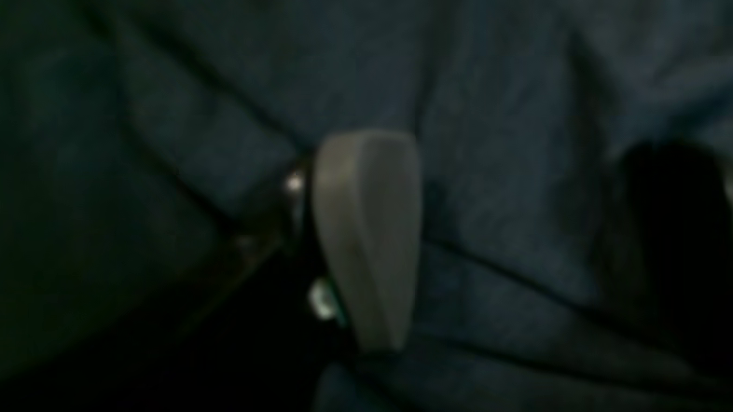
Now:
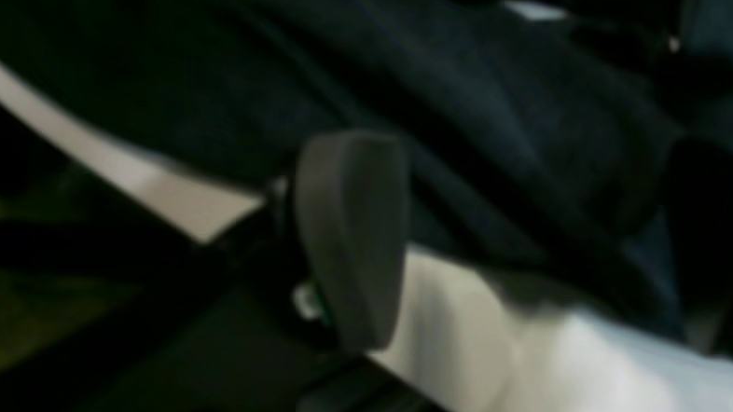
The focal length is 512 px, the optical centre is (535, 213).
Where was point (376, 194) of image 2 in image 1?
on the gripper
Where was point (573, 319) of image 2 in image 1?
out of view
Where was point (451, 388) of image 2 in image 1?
out of view
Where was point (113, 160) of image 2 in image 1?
out of view
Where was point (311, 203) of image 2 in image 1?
on the gripper
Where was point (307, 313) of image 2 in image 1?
on the gripper
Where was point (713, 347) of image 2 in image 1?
on the gripper
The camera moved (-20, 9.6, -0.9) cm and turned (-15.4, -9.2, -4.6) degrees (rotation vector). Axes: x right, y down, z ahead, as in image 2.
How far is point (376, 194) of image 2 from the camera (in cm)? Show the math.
In image 1: it moves with the camera, so can't triangulate
Estimated depth ≈ 8.7 cm
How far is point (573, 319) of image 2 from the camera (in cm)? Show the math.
In image 1: out of view, so can't triangulate
Estimated depth ≈ 13.6 cm
